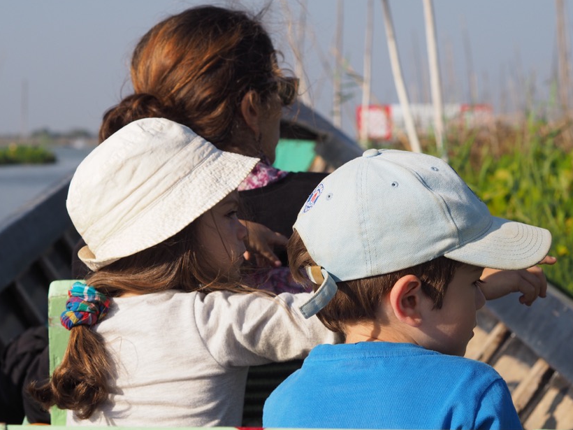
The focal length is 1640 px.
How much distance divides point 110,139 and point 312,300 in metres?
0.89

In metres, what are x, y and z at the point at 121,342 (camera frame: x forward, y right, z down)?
(2.90, -0.29, 0.22)

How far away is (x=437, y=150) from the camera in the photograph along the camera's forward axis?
10.5 m

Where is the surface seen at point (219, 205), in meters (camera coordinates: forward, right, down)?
(3.24, -0.13, -0.02)

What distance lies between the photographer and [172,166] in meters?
3.14

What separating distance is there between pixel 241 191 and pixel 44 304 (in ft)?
11.7

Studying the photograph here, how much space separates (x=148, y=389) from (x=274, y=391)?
39cm

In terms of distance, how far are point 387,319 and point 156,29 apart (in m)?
1.79

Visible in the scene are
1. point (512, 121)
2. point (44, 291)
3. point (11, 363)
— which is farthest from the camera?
point (512, 121)

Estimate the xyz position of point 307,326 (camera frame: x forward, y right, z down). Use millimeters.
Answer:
(2906, 36, 196)

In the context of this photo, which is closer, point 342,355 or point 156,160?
point 342,355

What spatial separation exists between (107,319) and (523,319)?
252 centimetres

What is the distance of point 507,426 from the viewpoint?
2.16 m

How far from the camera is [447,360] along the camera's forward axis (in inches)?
89.9

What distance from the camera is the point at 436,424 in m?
2.15

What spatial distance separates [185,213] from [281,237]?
0.63 meters

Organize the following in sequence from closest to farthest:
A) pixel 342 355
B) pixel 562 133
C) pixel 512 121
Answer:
pixel 342 355
pixel 562 133
pixel 512 121

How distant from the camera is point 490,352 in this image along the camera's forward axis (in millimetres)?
5740

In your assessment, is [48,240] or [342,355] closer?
[342,355]

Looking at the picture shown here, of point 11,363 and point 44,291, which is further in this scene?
point 44,291

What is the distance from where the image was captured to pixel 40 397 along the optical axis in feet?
10.1

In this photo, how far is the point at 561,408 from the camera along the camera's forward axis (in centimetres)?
463

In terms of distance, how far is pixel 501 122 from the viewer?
14665 mm
